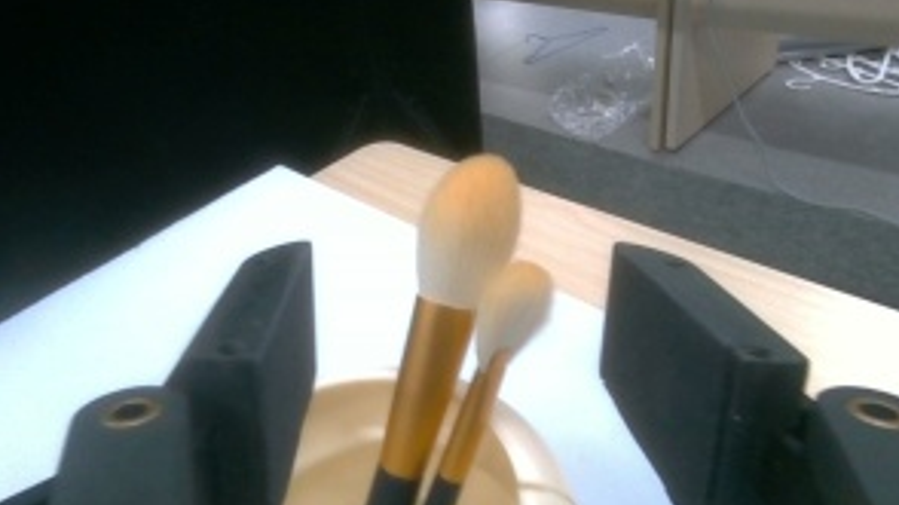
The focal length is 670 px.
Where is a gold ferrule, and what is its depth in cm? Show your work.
Pixel: (438, 322)
Edge pixels: (404, 475), (446, 306)
Apparent size = √((446 − 404)² + (475 − 306)²) = 174 px
Physical size ≈ 4.4 cm
Depth = focal length × physical size / apparent size = 670 × 4.4 / 174 = 16.9 cm
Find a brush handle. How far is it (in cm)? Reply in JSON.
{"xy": [441, 497], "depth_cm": 16.2}
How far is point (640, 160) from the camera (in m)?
1.640
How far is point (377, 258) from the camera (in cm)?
39.6
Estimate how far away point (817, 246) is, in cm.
134.1
